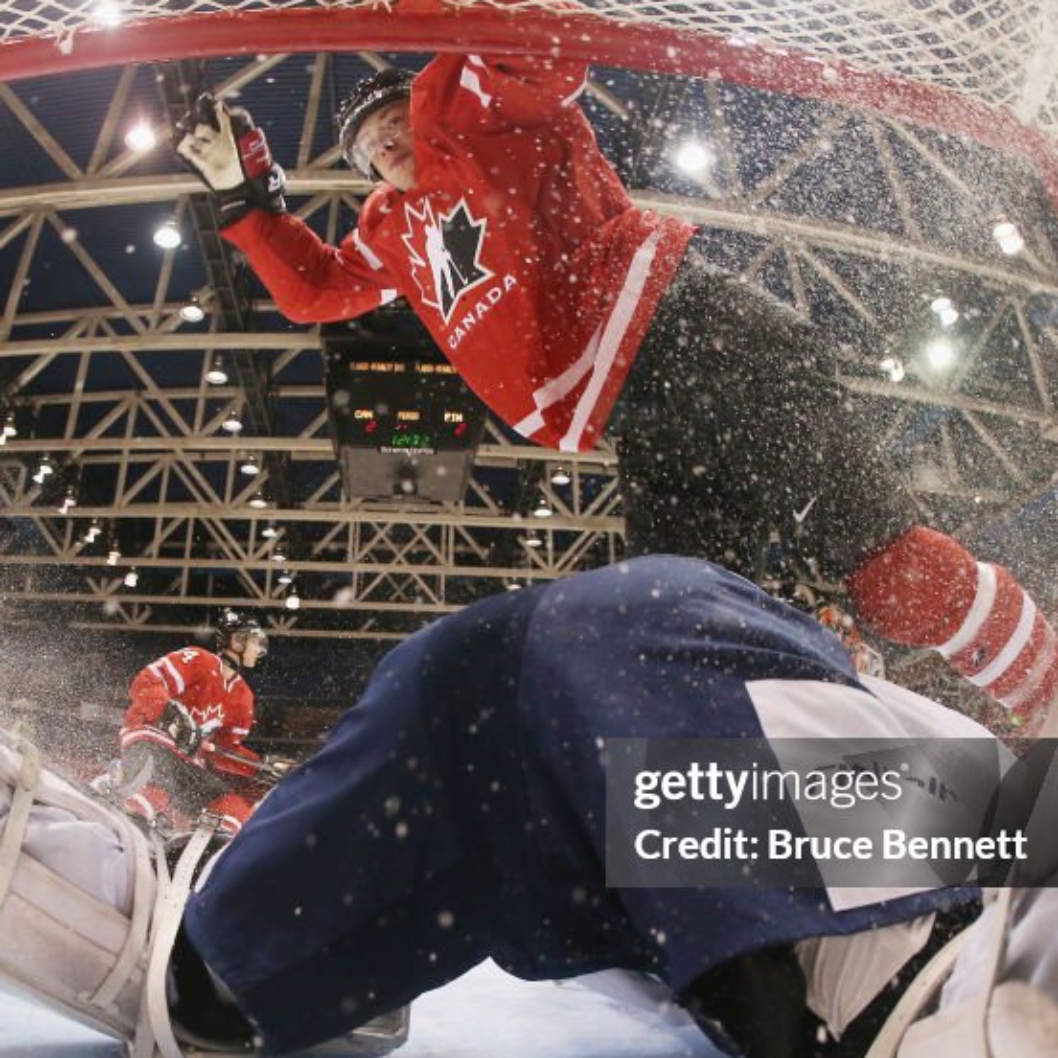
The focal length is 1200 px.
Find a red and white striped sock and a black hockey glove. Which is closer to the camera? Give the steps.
Red and white striped sock: pixel (965, 618), depth ≈ 168.8 cm
Black hockey glove: pixel (230, 160), depth ≈ 214.1 cm
Compare the depths: 168.8 < 214.1
Closer: red and white striped sock
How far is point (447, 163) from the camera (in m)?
1.888
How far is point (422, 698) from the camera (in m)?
1.250
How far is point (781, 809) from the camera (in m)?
0.984
